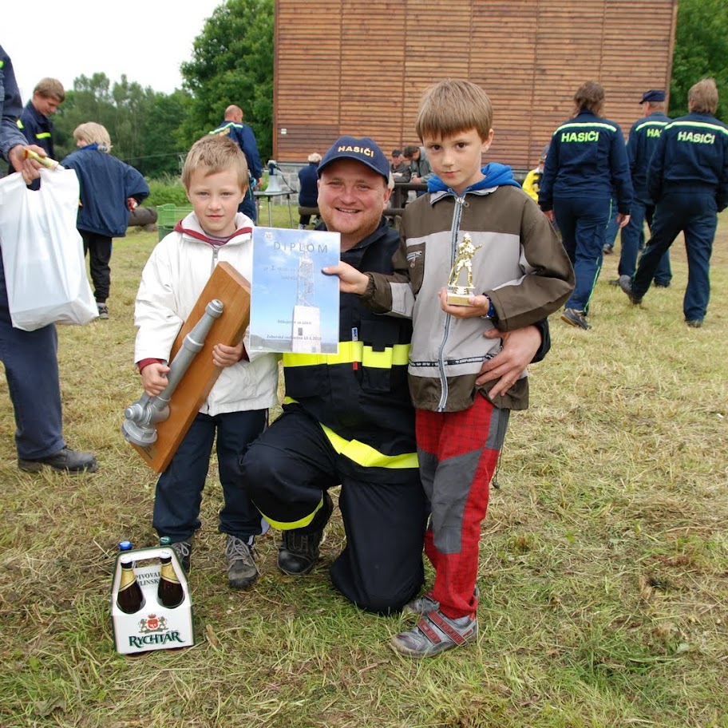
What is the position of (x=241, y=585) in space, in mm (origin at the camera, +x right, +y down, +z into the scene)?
(-449, 812, 2594)

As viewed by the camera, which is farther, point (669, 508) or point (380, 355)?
point (669, 508)

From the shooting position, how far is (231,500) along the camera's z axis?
107 inches

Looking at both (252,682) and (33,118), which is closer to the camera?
(252,682)

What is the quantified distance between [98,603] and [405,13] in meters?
21.5

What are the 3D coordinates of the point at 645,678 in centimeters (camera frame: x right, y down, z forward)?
(86, 96, 217)

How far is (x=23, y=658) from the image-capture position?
86.8 inches

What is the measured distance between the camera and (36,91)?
7324 millimetres

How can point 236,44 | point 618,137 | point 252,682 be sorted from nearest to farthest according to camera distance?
point 252,682, point 618,137, point 236,44

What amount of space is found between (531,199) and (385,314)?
601mm

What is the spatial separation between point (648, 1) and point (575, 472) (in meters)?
21.3

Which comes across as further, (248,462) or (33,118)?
(33,118)

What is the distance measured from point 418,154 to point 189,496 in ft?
35.8

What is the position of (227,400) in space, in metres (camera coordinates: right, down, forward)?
(-0.50, 0.13, 2.59)

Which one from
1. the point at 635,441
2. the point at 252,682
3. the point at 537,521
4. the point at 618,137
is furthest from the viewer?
the point at 618,137

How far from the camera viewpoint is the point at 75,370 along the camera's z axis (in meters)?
5.25

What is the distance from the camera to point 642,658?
2.24 m

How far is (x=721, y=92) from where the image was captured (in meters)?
34.4

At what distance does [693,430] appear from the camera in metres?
4.04

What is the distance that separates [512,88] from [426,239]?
66.9 ft

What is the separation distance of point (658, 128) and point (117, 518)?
761cm

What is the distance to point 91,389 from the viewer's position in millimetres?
4801

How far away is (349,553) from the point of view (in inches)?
101
